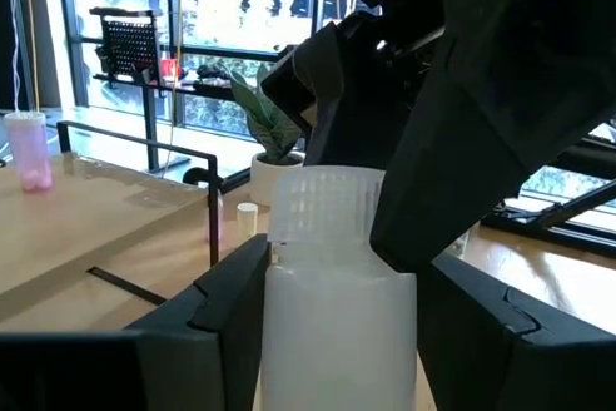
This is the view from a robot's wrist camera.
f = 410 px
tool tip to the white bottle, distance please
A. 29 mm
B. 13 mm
A

